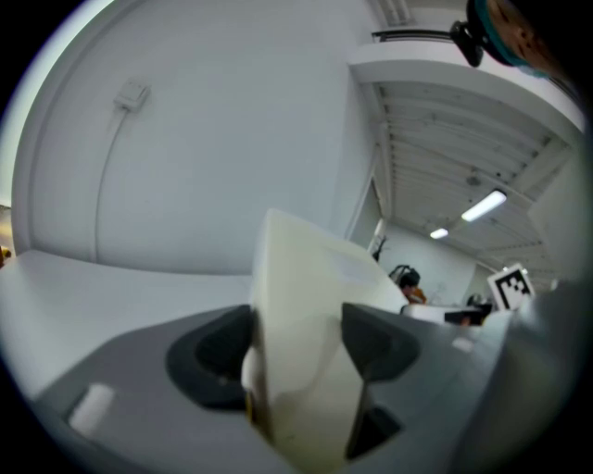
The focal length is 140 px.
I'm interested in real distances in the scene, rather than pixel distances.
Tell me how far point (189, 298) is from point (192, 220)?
26.4 centimetres

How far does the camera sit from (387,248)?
4.321 metres

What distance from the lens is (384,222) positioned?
4.381 meters

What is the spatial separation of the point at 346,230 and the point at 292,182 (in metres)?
1.132

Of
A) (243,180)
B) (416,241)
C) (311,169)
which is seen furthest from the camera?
(416,241)

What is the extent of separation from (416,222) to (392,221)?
845 mm

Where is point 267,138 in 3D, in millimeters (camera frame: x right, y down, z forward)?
(-130, -412, 509)

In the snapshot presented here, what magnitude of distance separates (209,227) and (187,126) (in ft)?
1.172

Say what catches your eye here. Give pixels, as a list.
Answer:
- folder (309, 323)

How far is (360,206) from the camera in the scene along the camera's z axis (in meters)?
1.610

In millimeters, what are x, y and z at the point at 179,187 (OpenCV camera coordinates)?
(-380, -155, 351)

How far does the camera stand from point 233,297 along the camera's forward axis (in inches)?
15.41

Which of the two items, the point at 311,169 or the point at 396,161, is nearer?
the point at 311,169

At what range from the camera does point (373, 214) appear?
3264 millimetres

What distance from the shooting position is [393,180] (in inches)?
95.75

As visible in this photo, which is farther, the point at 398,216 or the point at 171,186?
the point at 398,216

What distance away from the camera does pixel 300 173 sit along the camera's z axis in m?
0.731

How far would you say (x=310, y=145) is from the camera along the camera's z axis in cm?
70.3
